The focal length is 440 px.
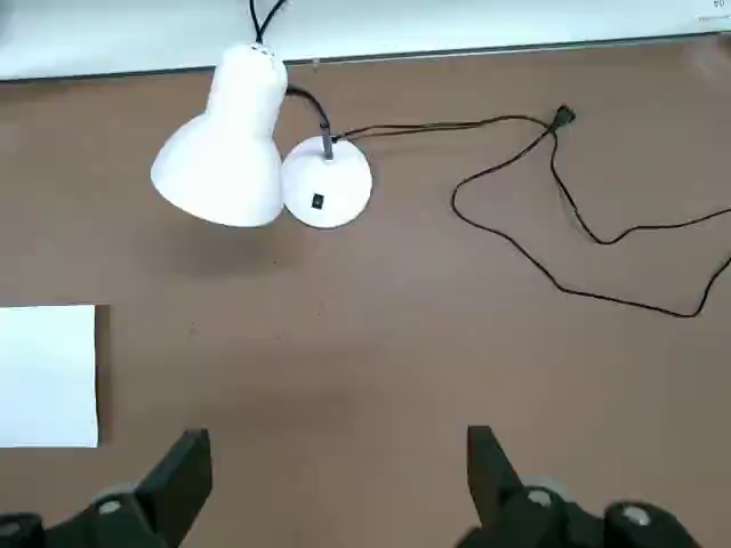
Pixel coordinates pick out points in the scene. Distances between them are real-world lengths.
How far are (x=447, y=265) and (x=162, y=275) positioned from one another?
43.3 cm

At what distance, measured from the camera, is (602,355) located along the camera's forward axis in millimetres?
663

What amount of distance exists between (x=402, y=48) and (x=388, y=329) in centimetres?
43.5

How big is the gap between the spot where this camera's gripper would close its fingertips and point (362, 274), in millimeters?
518

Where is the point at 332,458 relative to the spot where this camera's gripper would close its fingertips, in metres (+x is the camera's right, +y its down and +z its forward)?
(-0.042, 0.218, 0.502)

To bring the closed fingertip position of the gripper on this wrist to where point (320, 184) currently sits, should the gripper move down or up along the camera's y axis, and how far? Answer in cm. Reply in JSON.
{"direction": "up", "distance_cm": 18.8}

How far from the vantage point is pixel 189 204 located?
1.112 feet

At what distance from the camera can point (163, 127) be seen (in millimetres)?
682

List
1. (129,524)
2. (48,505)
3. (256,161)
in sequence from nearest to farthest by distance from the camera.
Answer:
1. (129,524)
2. (256,161)
3. (48,505)

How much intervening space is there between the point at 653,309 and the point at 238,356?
2.077 feet

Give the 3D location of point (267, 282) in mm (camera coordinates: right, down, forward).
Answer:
(-150, 10, 671)

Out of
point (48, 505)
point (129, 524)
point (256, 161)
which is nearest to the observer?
point (129, 524)

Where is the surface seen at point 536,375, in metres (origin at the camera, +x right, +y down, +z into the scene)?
(0.254, 0.149, 0.662)

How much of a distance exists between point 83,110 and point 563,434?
88.8 centimetres

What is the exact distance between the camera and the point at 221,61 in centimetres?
32.5

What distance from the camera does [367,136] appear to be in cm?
68.1

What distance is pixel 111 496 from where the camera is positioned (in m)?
0.099

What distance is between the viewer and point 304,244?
0.673 m

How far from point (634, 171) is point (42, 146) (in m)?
0.917

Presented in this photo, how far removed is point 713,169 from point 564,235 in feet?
0.829

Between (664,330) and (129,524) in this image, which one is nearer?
(129,524)

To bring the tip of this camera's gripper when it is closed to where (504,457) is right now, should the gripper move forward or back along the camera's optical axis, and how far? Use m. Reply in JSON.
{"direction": "back", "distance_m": 0.038}

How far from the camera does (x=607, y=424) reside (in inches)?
25.92

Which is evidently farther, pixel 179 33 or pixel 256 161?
pixel 179 33

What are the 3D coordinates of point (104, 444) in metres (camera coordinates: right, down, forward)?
(-0.395, 0.254, 0.659)

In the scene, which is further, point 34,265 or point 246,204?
point 34,265

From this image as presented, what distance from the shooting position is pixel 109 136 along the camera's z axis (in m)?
0.682
